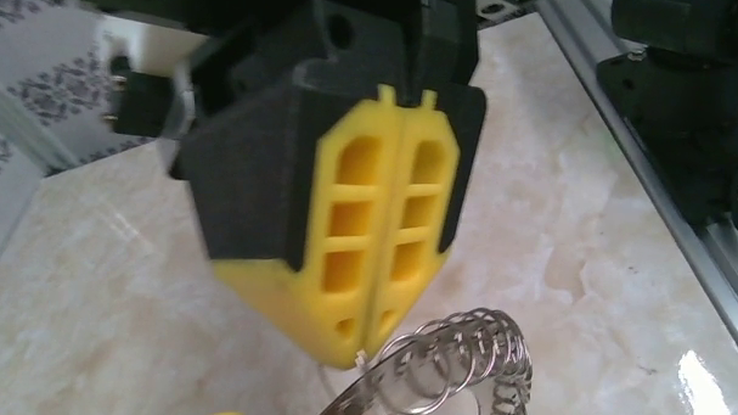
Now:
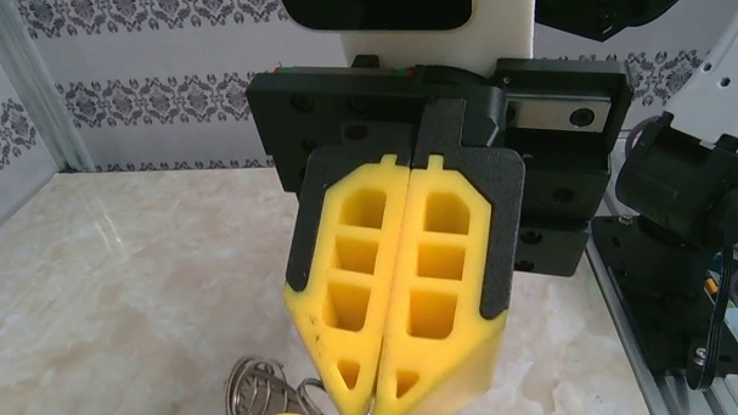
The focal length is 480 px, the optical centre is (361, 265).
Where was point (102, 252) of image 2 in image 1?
[101, 246]
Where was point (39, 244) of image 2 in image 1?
[43, 254]
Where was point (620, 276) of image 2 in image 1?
[639, 124]
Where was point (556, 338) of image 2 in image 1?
[575, 214]
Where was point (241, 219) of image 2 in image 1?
hidden
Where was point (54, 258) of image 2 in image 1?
[59, 265]
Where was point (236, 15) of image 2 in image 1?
out of view
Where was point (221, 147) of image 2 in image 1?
hidden
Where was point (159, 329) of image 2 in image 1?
[170, 309]
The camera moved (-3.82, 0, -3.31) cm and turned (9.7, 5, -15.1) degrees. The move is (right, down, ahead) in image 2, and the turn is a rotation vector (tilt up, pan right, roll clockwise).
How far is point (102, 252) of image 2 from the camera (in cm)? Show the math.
Match in image 1: (101, 246)
Lens distortion: small
With the camera's turn undone = (101, 246) rotated by (-9.7, -5, 15.1) degrees = (50, 251)
Parallax in x = 50 - 102 = -52 px
Pixels from centre = 50 - 361 = -311 px
Depth = (focal length * move right - pixels from centre * move ahead) / parallax = (480 * (-3.82) - (-311) * (-3.31)) / (-52) = (-1833.6 - 1029.41) / (-52) = -2863.01 / (-52) = 55.1 cm
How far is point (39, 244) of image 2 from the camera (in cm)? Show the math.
Match in image 1: (43, 254)
Lens distortion: small
With the camera's turn undone = (43, 254) rotated by (-9.7, -5, 15.1) degrees = (-15, 243)
Parallax in x = -15 - 39 = -54 px
Pixels from centre = -15 - 361 = -376 px
Depth = (focal length * move right - pixels from centre * move ahead) / parallax = (480 * (-3.82) - (-376) * (-3.31)) / (-54) = (-1833.6 - 1244.56) / (-54) = -3078.16 / (-54) = 57.0 cm
